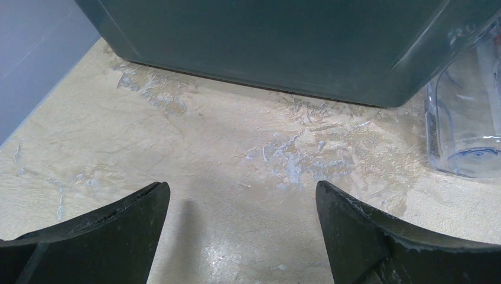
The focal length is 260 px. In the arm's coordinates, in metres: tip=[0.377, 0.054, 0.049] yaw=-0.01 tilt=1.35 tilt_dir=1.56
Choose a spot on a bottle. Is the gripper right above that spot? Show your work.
Bottle: at (463, 91)
Spot straight below the gripper: (243, 203)
Error right in the picture ≈ 0.161 m
Error up in the picture ≈ 0.073 m
Picture right, in the arm's axes = (cos(yaw), sin(yaw)) = (cos(-0.01), sin(-0.01)) = (1.000, -0.010)
Picture up, in the arm's axes = (-sin(yaw), cos(yaw)) = (0.010, 1.000)
Move = error right * picture right + error up * picture up = 0.161 * (1.000, -0.010) + 0.073 * (0.010, 1.000) = (0.162, 0.071) m
Target = tip + move = (0.377, 0.054) + (0.162, 0.071) = (0.539, 0.125) m
Length of the move = sqrt(0.162^2 + 0.071^2) = 0.177 m
Lined up (within 0.02 m)? 0.177 >= 0.02, so no
